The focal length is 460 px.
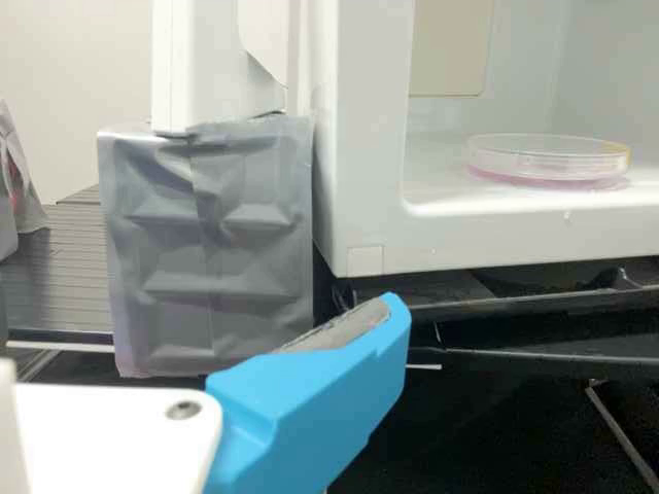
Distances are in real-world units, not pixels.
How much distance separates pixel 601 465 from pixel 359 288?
0.942 ft

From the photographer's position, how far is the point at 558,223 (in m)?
0.25

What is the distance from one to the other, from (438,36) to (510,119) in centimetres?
12.0

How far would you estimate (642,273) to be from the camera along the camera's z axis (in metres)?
0.27

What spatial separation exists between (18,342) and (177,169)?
14.0 centimetres

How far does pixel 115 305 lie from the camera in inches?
8.60

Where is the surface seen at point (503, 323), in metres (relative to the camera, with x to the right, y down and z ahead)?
(0.096, 0.043, 0.257)

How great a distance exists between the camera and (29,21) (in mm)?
869

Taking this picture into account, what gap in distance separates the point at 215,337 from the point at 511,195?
0.17 m

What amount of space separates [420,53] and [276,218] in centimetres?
33.5

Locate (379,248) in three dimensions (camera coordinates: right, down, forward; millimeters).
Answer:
(25, 1, 231)

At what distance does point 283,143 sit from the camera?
199mm

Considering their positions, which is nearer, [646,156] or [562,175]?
[562,175]

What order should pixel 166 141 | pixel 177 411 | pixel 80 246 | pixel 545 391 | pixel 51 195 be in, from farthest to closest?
pixel 51 195, pixel 545 391, pixel 80 246, pixel 166 141, pixel 177 411

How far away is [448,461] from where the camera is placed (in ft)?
1.25

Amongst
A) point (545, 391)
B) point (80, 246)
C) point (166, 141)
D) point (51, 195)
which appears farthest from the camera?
point (51, 195)

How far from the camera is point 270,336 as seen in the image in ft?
0.76

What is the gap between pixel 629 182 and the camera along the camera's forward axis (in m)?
0.29

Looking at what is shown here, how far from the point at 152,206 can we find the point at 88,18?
2.824 ft

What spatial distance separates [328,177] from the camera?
8.64 inches

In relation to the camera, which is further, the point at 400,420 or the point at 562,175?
the point at 400,420

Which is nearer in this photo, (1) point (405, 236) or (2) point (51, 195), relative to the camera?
(1) point (405, 236)

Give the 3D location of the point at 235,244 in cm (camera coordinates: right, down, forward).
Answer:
(-4.3, -0.1, 21.1)
